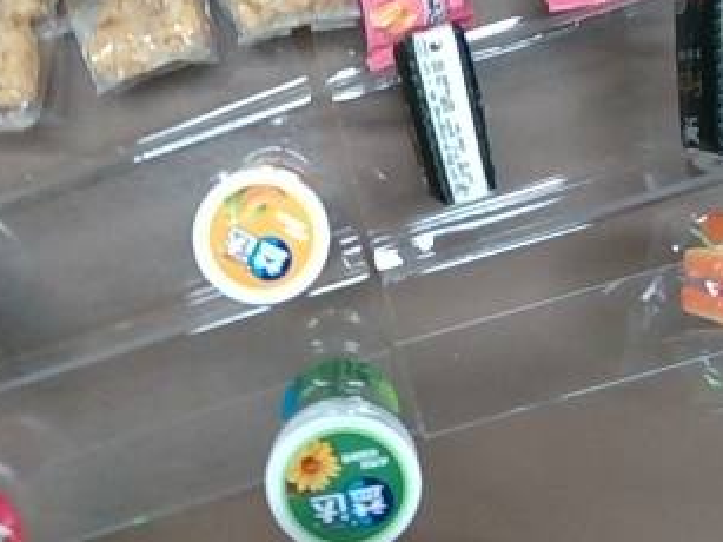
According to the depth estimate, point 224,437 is 550 millimetres from the camera.
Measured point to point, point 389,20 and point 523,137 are 119 millimetres apart.
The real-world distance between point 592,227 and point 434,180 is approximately 177 millimetres.
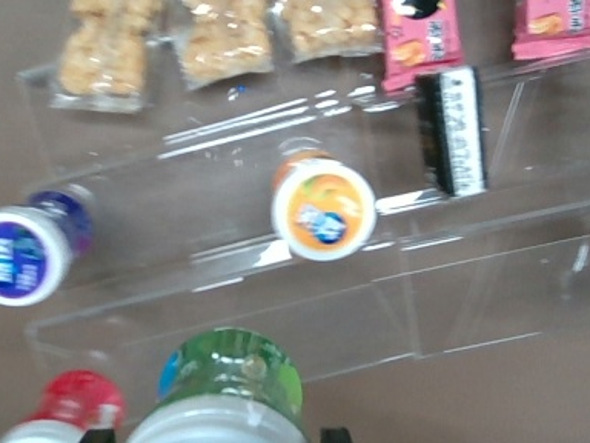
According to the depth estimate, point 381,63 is 475 millimetres from the camera.
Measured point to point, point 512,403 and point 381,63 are 327 millimetres apart.
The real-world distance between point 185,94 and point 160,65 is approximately 29 millimetres.
